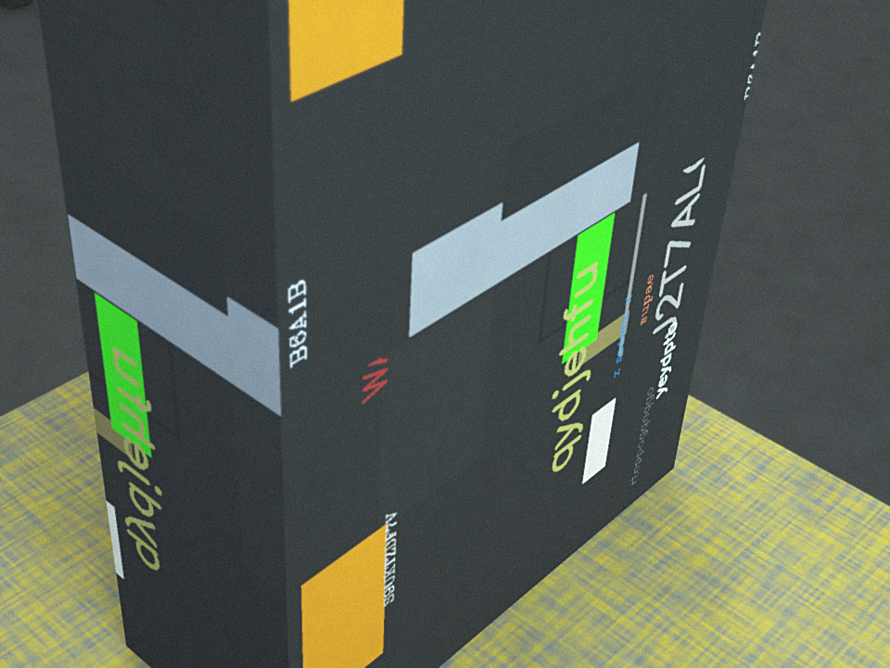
Say which is nearer to the lens: pixel (99, 238) or pixel (517, 528). Answer in a sentence.
Answer: Between pixel (99, 238) and pixel (517, 528), the one that comes first in depth is pixel (99, 238).
Say which is nearer to the lens: pixel (343, 412) or pixel (605, 524). Answer in a sentence.
Answer: Between pixel (343, 412) and pixel (605, 524), the one that comes first in depth is pixel (343, 412).
What's the z-distance of pixel (473, 178) from the camera? Answer in a sentence.
Answer: Pixel (473, 178) sits 9.9 inches from the camera.
How far is pixel (662, 4) from where the picture was taken? Answer in a sentence.
Answer: From the lens, pixel (662, 4) is about 10.8 inches away.
Depth of pixel (69, 117) from the viewer? Answer in a sentence.
Answer: From the viewpoint of this photo, pixel (69, 117) is 9.6 inches away.
What's the spatial distance between pixel (517, 528) and pixel (662, 4)? Answer in a sentence.
Answer: The actual distance between pixel (517, 528) and pixel (662, 4) is close to 5.1 inches.
